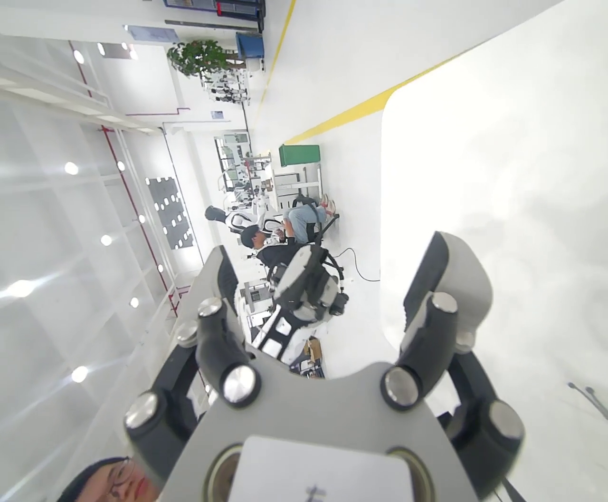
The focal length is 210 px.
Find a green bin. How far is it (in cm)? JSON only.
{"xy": [290, 154], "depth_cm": 246.5}
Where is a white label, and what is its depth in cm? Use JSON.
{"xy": [275, 469], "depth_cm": 4.3}
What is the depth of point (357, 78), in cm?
162.7
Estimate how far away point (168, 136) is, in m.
6.146
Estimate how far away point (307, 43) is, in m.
2.407
